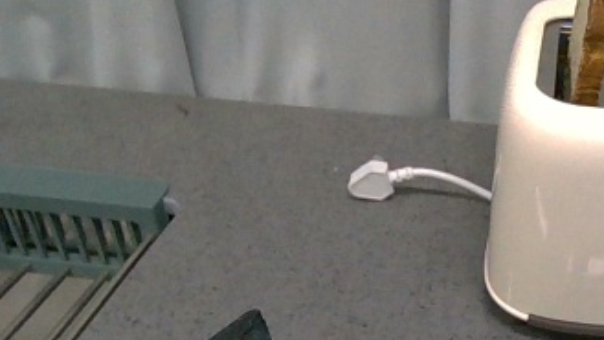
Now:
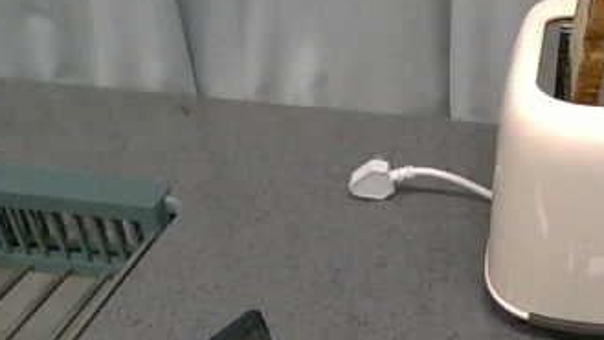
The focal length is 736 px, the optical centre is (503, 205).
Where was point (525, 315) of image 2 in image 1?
[525, 316]
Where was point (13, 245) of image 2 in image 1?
[11, 246]
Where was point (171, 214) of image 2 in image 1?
[170, 214]
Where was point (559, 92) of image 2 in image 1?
[558, 93]
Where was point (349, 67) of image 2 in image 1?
[348, 67]
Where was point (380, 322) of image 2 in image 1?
[380, 323]
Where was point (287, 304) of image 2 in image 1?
[286, 305]
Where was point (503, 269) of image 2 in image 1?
[503, 270]
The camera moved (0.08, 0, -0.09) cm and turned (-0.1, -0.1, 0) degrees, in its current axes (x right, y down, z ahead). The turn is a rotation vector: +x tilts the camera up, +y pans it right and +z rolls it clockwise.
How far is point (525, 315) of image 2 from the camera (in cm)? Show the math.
Same point in image 1: (525, 316)
Lens distortion: small
Without the rotation = (525, 316) rotated by (0.1, 0.1, 0) degrees = (526, 315)
Disparity in x = 526 - 525 = 1 px, too small to triangulate
Estimated depth ≈ 48.5 cm
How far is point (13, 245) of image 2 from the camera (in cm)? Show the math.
Same point in image 1: (11, 246)
Lens distortion: too large to triangulate
Estimated depth ≈ 63.0 cm
